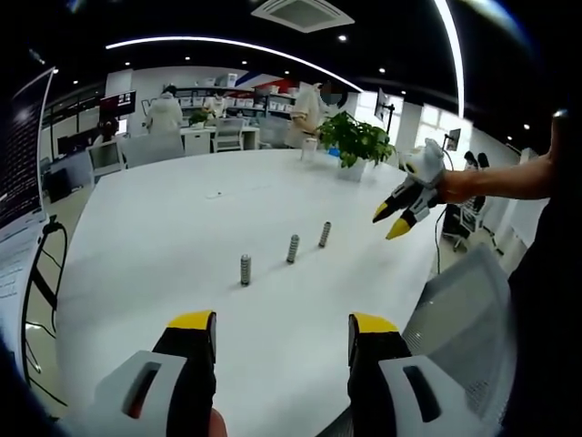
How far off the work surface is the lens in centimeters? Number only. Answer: 24.4
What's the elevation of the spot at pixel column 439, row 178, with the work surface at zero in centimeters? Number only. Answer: 21.8
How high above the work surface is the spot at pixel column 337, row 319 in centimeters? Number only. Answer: 0.0
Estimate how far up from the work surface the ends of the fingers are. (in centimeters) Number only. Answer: 13.5
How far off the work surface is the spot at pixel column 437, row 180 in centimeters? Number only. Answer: 21.2
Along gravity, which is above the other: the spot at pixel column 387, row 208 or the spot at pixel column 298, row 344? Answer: spot at pixel column 387, row 208
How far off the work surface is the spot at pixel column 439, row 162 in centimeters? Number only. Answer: 24.5
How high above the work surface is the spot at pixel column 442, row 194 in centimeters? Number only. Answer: 19.1
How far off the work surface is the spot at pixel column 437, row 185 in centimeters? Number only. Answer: 20.4
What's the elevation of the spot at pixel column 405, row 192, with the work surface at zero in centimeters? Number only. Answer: 16.0
